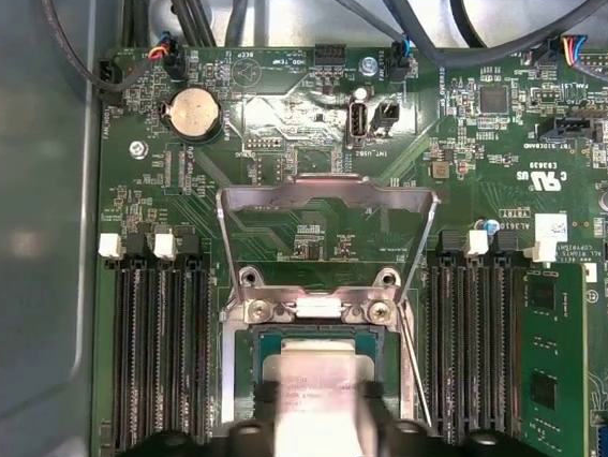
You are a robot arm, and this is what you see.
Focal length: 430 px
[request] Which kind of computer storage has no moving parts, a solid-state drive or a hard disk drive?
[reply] A solid-state drive
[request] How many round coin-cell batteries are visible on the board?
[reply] There is one coin-cell battery.
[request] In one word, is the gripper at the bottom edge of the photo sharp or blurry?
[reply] Blurry
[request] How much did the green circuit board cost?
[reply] Can't tell from the photo
[request] please estimate depth for the thin locking lever near (420, 387)
[reply] Around 16.6 centimeters.
[request] depth from camera for the surface at (455, 205)
[reply] Around 17.3 centimeters.
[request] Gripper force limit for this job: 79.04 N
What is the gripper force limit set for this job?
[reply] 79.04 N
